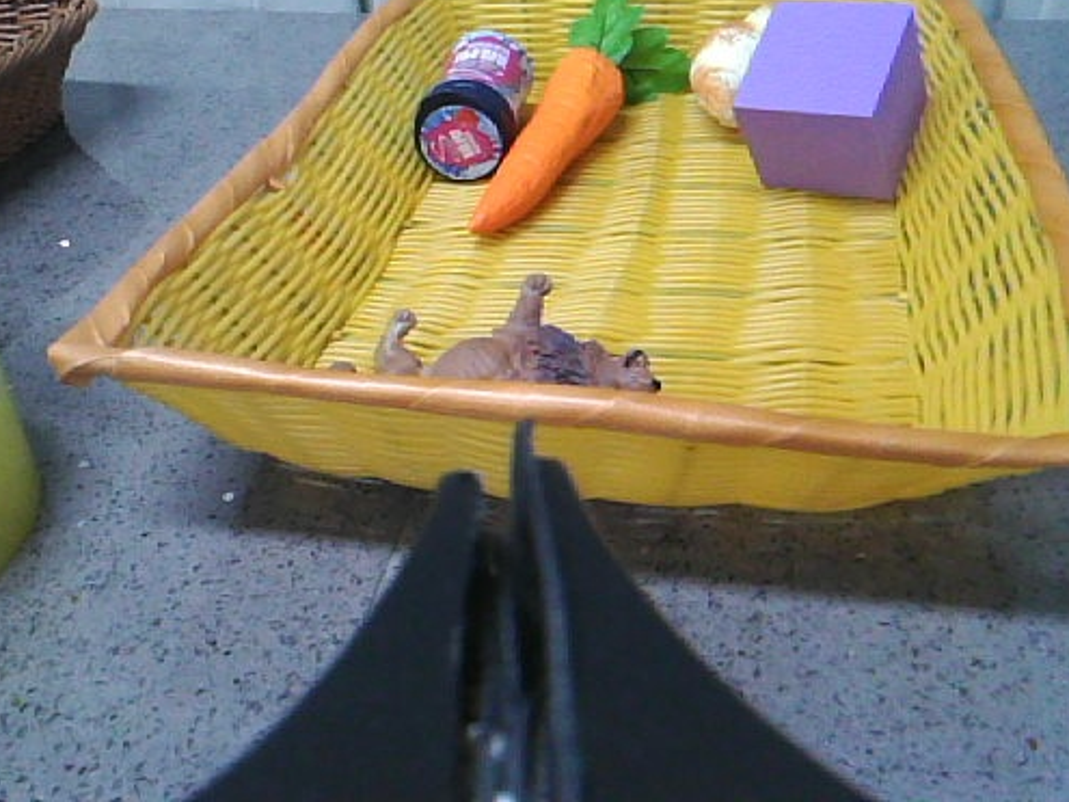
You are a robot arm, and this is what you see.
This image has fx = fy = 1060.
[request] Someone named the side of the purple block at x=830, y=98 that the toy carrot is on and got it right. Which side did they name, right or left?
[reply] left
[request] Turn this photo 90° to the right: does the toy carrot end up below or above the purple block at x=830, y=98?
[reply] above
